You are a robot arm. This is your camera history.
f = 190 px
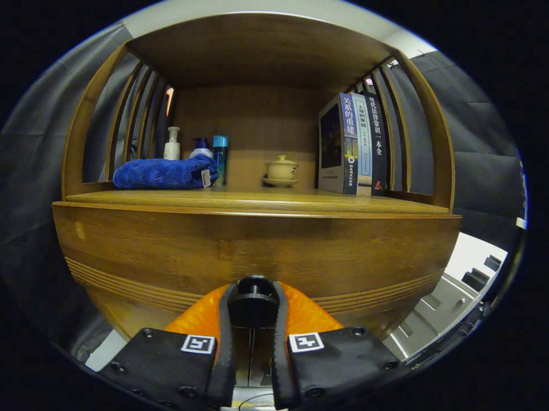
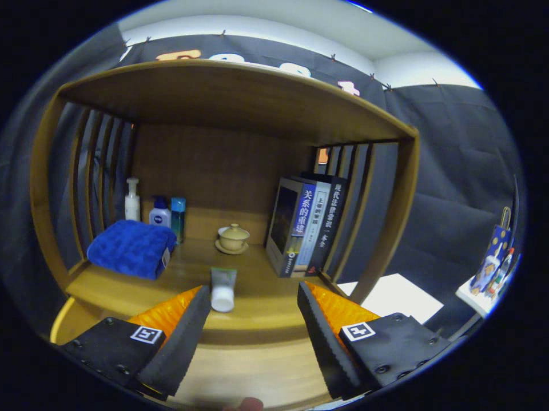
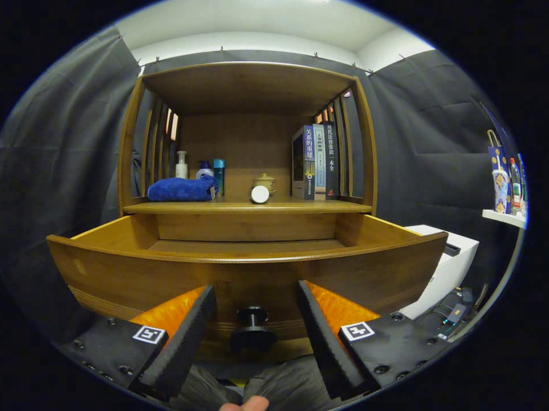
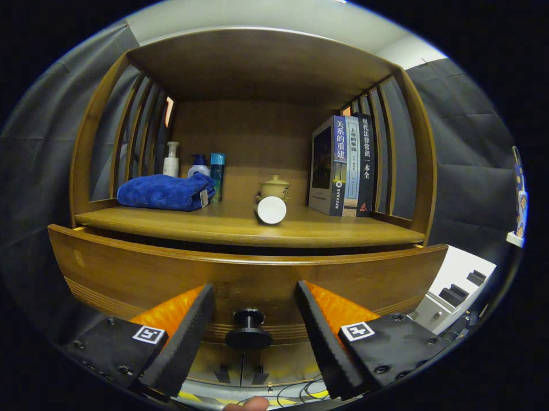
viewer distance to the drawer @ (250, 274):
5.8 inches
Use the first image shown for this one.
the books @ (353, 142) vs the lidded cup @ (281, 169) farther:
the lidded cup
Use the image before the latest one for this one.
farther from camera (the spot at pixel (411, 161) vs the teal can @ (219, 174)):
the spot at pixel (411, 161)
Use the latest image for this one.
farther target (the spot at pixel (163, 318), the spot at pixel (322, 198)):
the spot at pixel (322, 198)
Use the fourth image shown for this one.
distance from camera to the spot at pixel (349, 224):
11.7 inches
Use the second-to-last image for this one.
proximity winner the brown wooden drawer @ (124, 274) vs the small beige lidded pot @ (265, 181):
the brown wooden drawer
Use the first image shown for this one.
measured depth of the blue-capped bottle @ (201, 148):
17.2 inches
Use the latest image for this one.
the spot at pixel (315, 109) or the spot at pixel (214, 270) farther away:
the spot at pixel (315, 109)
